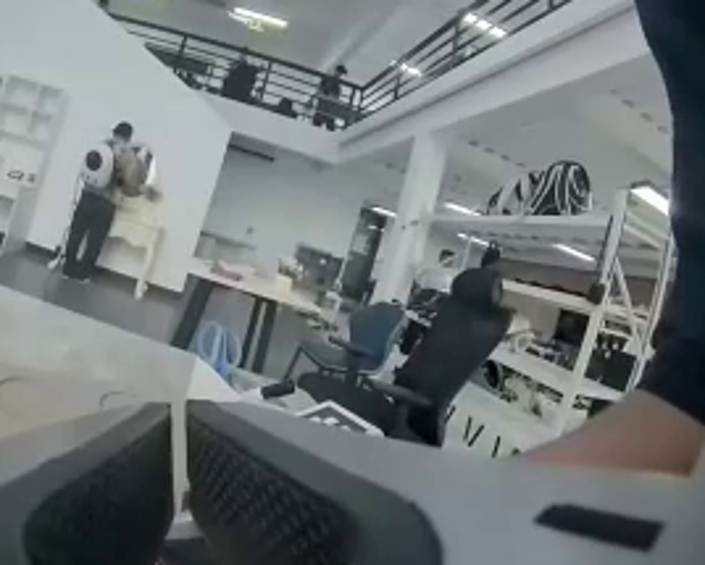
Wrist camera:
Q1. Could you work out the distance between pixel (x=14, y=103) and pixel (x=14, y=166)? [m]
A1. 0.7 metres.

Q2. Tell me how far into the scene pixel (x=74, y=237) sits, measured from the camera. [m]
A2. 3.0 metres.

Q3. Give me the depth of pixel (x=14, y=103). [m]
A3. 2.8 metres.

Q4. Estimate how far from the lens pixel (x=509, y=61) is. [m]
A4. 2.8 metres.

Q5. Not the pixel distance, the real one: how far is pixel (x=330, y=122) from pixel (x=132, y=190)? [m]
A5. 3.4 metres.

